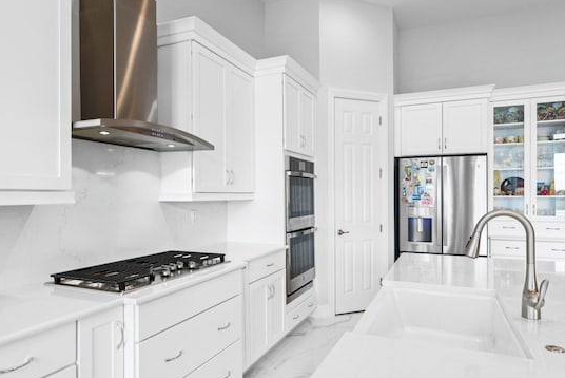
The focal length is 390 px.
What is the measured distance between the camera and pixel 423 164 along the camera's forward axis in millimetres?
4441

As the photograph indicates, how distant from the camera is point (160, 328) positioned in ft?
5.71

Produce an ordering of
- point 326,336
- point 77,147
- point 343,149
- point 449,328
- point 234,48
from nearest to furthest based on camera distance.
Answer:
point 449,328 < point 77,147 < point 234,48 < point 326,336 < point 343,149

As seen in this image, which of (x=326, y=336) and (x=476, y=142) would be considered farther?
(x=476, y=142)

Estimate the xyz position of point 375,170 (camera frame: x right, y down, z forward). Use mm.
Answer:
(1035, -204, 4372)

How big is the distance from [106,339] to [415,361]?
47.5 inches

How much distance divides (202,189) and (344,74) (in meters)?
2.40

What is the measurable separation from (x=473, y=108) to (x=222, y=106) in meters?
2.98

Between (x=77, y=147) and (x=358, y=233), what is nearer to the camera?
(x=77, y=147)

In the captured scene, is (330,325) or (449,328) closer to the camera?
(449,328)

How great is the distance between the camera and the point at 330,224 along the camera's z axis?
4.09m

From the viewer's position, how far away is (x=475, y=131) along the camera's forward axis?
4325 mm

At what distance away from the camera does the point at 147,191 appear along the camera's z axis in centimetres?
249

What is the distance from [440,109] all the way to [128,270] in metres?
3.83

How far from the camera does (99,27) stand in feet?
6.41

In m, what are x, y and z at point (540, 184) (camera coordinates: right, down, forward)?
(2.79, -0.05, 4.29)

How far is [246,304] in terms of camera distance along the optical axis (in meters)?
2.59

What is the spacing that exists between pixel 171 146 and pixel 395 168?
2976 mm

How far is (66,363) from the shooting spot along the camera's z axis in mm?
1360

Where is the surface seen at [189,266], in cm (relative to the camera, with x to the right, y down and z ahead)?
(-52, 43, 215)

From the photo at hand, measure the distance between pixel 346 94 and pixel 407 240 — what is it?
1.76 meters

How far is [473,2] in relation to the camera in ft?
14.9

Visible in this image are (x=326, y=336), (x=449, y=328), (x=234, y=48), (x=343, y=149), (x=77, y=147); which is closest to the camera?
(x=449, y=328)
